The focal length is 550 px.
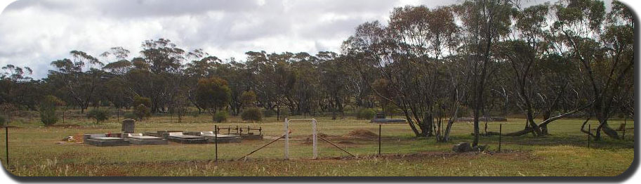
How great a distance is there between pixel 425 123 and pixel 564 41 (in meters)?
9.06

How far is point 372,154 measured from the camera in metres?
19.0

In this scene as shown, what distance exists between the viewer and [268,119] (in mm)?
60219

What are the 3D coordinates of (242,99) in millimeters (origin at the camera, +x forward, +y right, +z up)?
(70688, -10058, -951)

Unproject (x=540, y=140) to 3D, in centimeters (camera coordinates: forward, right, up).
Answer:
(2761, 1111, -242)

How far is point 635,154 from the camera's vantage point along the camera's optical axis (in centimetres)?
1495

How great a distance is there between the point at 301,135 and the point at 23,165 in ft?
59.5

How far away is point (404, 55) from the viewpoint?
3195 centimetres

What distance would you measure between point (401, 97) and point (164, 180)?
22.6 m

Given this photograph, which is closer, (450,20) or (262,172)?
(262,172)

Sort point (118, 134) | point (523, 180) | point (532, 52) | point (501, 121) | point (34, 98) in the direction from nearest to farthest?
point (523, 180) → point (118, 134) → point (532, 52) → point (501, 121) → point (34, 98)

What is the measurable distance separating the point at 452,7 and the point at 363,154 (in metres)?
14.1

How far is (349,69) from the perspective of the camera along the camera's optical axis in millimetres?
39938

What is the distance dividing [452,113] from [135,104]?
1800 inches

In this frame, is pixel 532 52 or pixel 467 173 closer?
pixel 467 173

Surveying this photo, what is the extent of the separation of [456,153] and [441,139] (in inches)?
351

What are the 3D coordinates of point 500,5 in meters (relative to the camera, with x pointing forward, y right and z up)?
(22.98, 7.54, 3.61)

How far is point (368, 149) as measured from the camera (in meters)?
21.9

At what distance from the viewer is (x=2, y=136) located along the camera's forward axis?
2761cm

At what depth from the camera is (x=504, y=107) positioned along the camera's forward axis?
6531 cm

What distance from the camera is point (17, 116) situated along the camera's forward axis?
57219 mm

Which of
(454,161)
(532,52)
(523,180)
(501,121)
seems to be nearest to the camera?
(523,180)

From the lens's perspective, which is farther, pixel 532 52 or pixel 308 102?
pixel 308 102
